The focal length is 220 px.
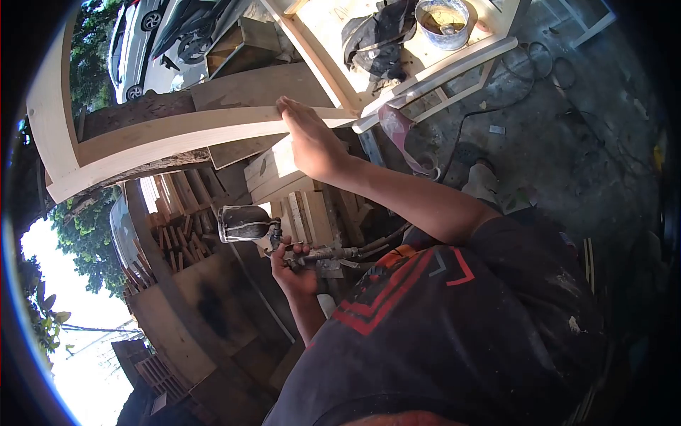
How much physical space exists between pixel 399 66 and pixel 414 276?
53.2cm

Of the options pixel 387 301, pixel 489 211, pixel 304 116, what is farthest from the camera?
pixel 304 116

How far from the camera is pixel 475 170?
2.441 ft

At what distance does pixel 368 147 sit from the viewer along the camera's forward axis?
1.363 m

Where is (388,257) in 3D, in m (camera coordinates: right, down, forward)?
(0.083, 0.084, 0.387)

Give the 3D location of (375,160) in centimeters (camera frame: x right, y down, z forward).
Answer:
(21.0, -32.9, 137.8)

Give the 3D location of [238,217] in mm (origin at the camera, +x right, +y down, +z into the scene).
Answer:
(-212, 11, 404)

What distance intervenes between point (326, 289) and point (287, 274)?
794 millimetres

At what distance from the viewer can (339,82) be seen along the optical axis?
595mm

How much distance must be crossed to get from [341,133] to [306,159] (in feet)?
3.876

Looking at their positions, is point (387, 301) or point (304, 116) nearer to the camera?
point (387, 301)

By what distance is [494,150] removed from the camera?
1020 mm

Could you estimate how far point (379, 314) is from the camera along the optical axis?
0.224 meters

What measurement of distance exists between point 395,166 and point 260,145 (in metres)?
0.867

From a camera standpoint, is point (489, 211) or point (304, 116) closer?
point (489, 211)

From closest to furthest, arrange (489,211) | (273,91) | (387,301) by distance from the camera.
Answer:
1. (387,301)
2. (489,211)
3. (273,91)

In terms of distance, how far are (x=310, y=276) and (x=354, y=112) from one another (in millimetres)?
435

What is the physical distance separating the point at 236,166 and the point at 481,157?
1601 mm

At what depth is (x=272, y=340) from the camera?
49.13 inches

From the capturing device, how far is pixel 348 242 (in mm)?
1496

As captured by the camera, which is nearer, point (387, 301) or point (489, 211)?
point (387, 301)

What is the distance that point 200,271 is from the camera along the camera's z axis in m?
1.052

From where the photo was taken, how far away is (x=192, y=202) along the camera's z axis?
1.354 m
